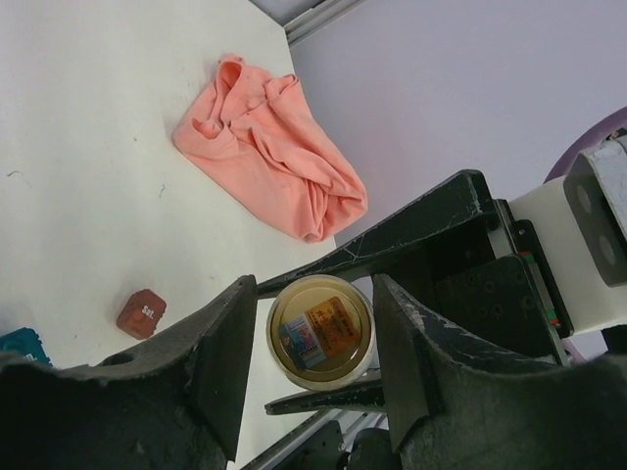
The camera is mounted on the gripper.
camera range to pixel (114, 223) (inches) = 14.0
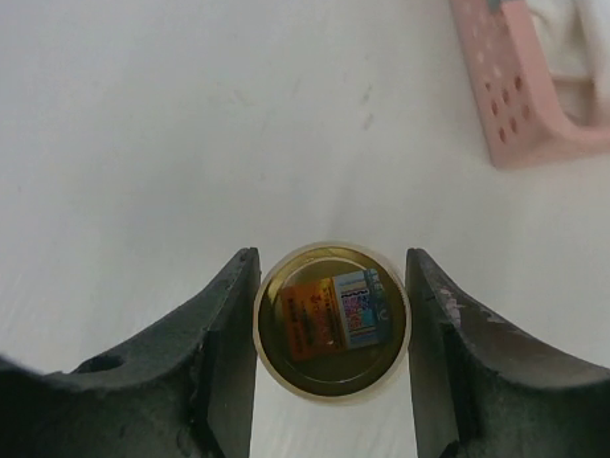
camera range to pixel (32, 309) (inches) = 10.1
